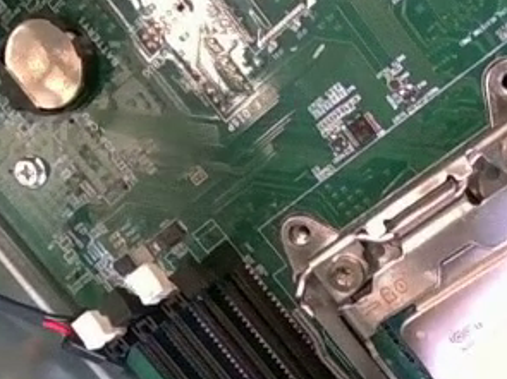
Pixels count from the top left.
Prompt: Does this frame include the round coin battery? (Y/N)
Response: Y

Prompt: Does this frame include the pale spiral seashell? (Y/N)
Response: N

